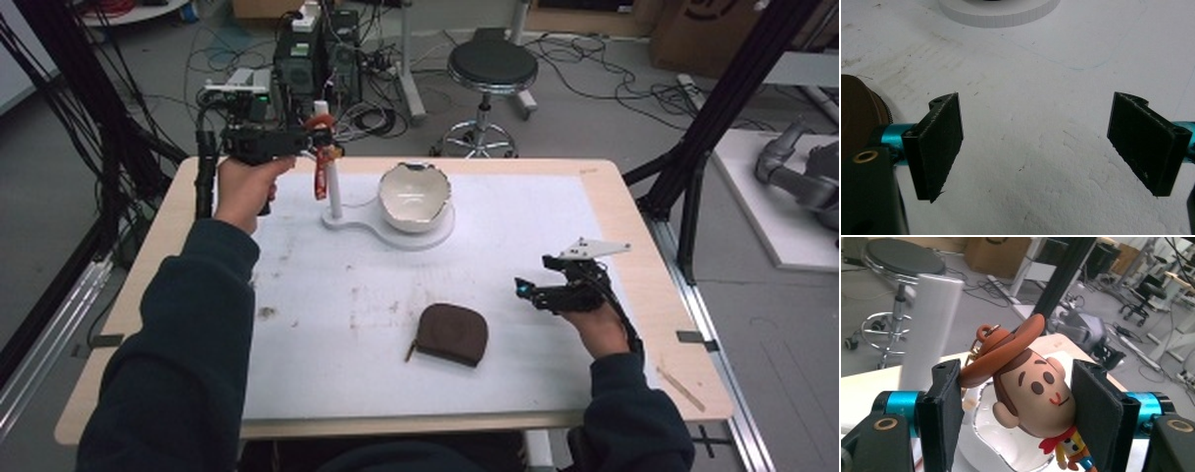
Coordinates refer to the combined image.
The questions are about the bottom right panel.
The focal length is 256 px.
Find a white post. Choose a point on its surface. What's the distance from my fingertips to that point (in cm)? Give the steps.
Where the fingertips would meet: at (1015, 394), depth ≈ 11.4 cm
White post: at (932, 325), depth ≈ 12.4 cm
Forward = object depth − fingertip depth = 12.4 − 11.4 = 1.0 cm
Right of the fingertips ≈ -4.0 cm
Down from the fingertips ≈ -3.3 cm
Distance = √(forward² + right² + down²) = √(1.0² + (-4.0)² + (-3.3)²) = 5.3 cm
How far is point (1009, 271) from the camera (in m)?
2.488
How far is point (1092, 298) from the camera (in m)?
3.139
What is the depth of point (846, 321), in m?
1.354
